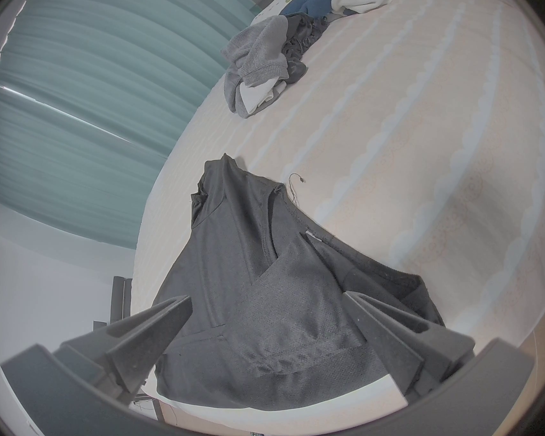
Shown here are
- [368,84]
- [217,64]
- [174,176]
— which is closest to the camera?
[368,84]

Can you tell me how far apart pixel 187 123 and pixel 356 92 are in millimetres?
1546

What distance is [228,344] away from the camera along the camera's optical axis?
185 millimetres

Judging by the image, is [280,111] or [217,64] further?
[217,64]

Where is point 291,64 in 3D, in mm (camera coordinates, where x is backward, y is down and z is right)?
(-238, -285, 39)

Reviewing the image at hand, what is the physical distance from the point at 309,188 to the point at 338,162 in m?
0.04

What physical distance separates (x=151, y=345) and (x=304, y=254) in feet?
0.46

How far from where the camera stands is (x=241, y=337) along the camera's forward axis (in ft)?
0.57

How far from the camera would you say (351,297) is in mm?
84

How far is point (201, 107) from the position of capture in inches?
34.51

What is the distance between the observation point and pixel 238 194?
0.24 m

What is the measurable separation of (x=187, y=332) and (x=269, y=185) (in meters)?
0.31

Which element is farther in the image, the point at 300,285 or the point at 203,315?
the point at 203,315

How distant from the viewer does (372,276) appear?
4.57 inches

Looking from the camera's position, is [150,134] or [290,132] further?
[150,134]

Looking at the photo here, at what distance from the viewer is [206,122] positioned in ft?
1.98

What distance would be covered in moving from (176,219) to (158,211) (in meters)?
0.38

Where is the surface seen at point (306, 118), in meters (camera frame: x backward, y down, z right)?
(-0.214, -0.142, 0.051)

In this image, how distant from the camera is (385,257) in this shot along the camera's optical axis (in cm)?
11.6

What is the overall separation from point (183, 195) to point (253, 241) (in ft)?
1.29

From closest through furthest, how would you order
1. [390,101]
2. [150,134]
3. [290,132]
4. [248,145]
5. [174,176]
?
1. [390,101]
2. [290,132]
3. [248,145]
4. [174,176]
5. [150,134]

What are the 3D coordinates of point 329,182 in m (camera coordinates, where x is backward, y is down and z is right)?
(-0.168, -0.037, 0.061)

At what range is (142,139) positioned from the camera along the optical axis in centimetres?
115.8
